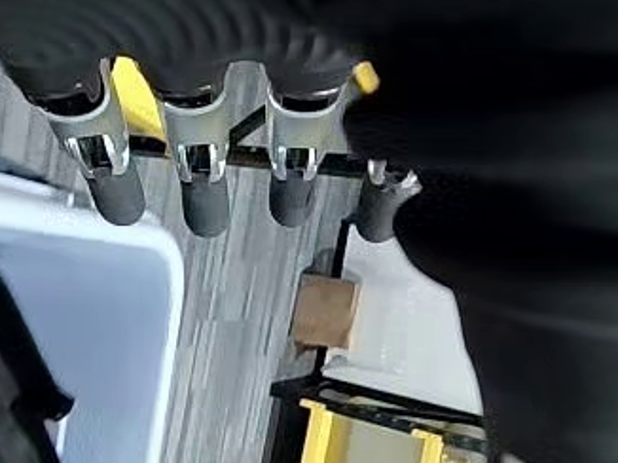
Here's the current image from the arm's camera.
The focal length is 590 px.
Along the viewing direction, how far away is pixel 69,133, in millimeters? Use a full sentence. The range from the camera to pixel 69,133 is 141 mm.
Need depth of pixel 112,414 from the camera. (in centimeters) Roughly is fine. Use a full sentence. Pixel 112,414 lies at roughly 38 cm from the camera.
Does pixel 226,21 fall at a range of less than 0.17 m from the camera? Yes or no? yes
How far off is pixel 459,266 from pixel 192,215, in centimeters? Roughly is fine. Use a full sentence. The 3D distance between pixel 192,215 and pixel 459,266 comes to 13 cm.
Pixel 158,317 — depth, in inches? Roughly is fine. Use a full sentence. The distance between the lens and pixel 158,317 is 15 in.
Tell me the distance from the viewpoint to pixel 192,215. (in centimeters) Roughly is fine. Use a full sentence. Measured from the camera, pixel 192,215 is 19 cm away.
